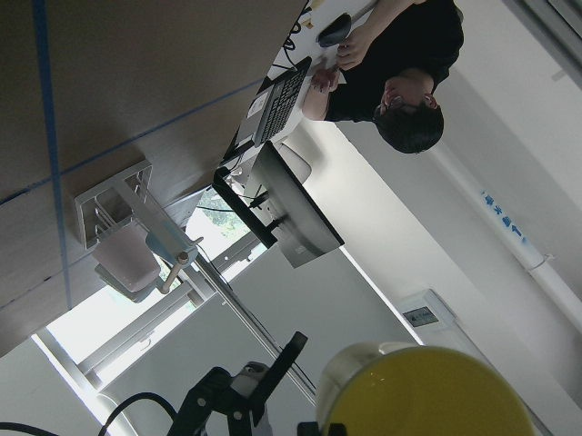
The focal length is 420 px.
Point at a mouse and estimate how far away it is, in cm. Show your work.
Location: (334, 34)
Opposite edges: (320, 45), (350, 19)
Span in the image = sqrt((350 - 320)^2 + (45 - 19)^2) = 40 px
Physical span: about 10.0 cm
Depth = focal length * physical span / span in the image = 420 * 10.0 / 40 = 105.0 cm
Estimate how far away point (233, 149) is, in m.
1.250
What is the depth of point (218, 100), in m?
0.708
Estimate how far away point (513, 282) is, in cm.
240.5
